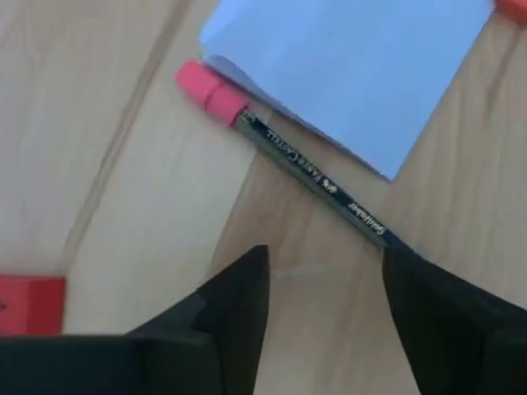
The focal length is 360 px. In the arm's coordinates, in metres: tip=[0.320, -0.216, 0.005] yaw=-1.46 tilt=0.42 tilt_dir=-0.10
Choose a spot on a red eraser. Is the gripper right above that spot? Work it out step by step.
Red eraser: at (2, 304)
Going straight down, the gripper lands at: (320, 257)
Offset right in the picture ~ -0.103 m
Offset up in the picture ~ -0.015 m
Picture right, in the arm's axes = (cos(yaw), sin(yaw)) = (cos(-1.46), sin(-1.46)) = (0.111, -0.994)
Picture up, in the arm's axes = (-sin(yaw), cos(yaw)) = (0.994, 0.111)
Move = offset right * picture right + offset up * picture up = -0.103 * (0.111, -0.994) + (-0.015) * (0.994, 0.111) = (-0.026, 0.101) m
Goal = tip + move = (0.320, -0.216) + (-0.026, 0.101) = (0.294, -0.115) m
Distance to move = sqrt((-0.026)**2 + 0.101**2) = 0.104 m
Lined up (within 0.02 m)? 0.104 >= 0.02, so no
